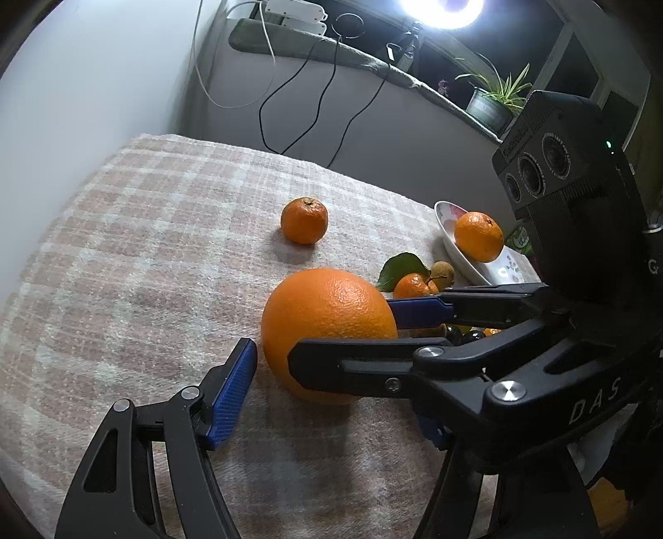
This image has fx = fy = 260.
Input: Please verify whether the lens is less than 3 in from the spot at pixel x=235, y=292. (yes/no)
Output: no
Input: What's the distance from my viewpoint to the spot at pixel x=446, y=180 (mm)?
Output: about 664 mm
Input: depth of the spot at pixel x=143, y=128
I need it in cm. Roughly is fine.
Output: about 26 cm
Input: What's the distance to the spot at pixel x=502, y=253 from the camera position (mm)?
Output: about 336 mm
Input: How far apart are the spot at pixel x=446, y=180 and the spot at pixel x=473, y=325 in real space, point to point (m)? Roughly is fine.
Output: about 0.68 m
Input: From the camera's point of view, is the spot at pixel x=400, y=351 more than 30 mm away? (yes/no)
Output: yes
